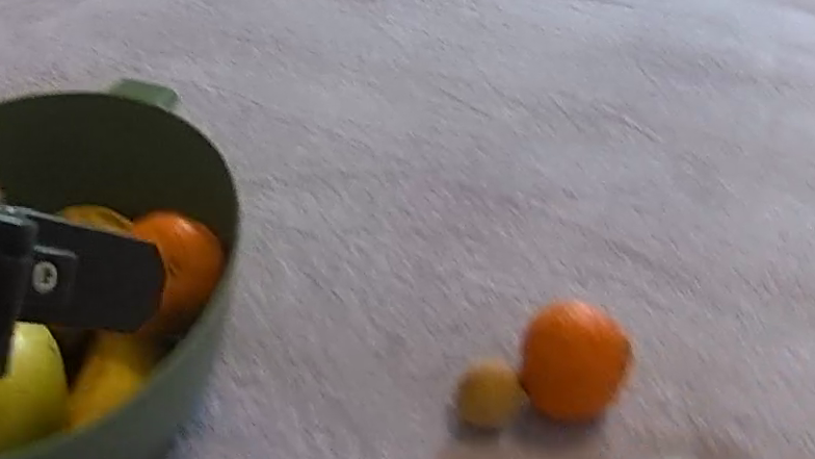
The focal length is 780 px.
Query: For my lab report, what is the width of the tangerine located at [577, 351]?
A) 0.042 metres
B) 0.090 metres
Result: A
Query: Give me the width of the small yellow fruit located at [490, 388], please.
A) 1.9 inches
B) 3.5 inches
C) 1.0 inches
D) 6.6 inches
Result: C
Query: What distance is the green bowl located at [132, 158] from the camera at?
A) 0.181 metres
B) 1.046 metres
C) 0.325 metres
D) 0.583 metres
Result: C
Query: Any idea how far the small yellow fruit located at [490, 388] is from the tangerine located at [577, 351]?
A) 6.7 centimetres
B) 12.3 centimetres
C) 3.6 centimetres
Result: C
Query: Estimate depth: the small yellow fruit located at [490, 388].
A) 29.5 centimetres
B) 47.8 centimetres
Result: A
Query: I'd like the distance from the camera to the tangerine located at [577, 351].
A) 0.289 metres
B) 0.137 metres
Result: A
